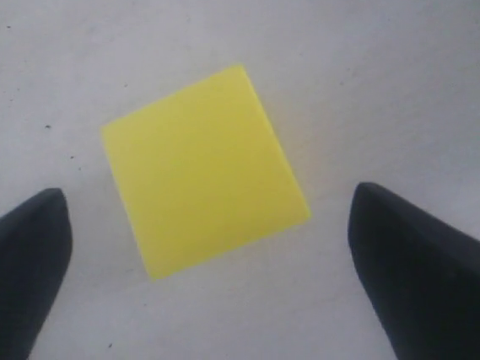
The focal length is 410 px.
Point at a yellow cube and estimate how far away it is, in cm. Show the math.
Pixel: (207, 185)
Edges: (124, 201), (277, 140)
Apparent span = sqrt((277 - 124)^2 + (201 - 140)^2) = 165 px
Real span: about 5.8 cm
Distance = focal length * real span / apparent span = 410 * 5.8 / 165 = 14.4 cm
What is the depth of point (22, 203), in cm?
22.4
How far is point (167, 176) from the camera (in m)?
0.144
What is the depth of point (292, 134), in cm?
19.8
